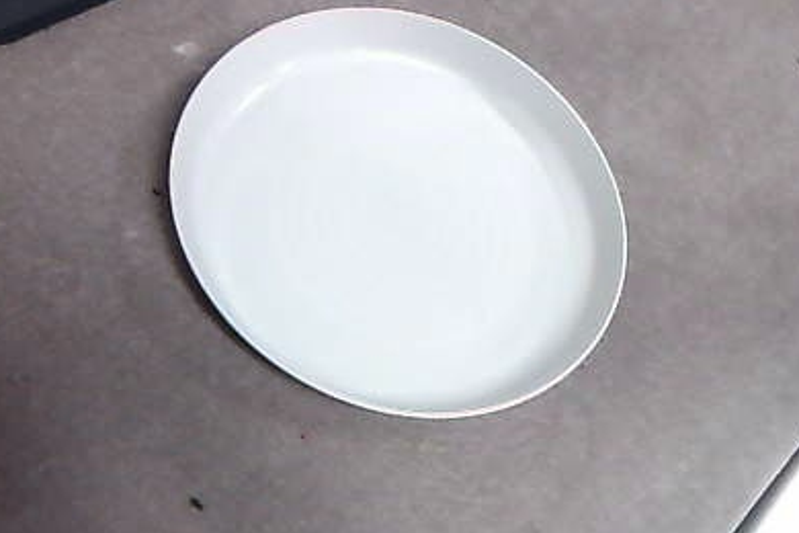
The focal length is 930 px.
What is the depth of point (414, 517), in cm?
34.5
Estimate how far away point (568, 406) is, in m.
0.39
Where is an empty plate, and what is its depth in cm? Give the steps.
Location: (398, 206)
Endpoints: (184, 106), (610, 319)
Span in the image = sqrt((610 - 184)**2 + (319 - 106)**2) = 476 px
Actual span ~ 18.9 cm
Distance = focal length * actual span / span in the image = 930 * 18.9 / 476 = 36.9 cm
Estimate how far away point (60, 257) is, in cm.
33.5
